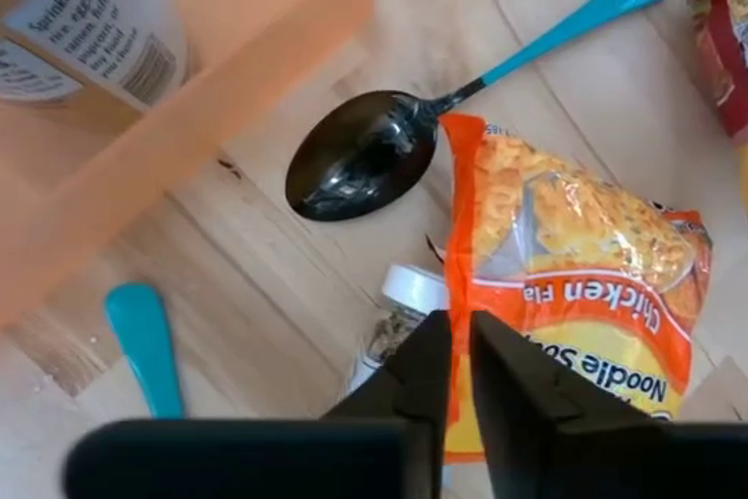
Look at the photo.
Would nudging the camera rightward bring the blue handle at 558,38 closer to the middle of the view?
yes
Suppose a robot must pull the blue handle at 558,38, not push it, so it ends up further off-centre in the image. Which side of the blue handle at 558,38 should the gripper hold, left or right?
right
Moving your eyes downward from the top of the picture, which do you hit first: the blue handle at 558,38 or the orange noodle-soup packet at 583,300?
the blue handle
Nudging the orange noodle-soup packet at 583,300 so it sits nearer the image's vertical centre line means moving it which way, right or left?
left
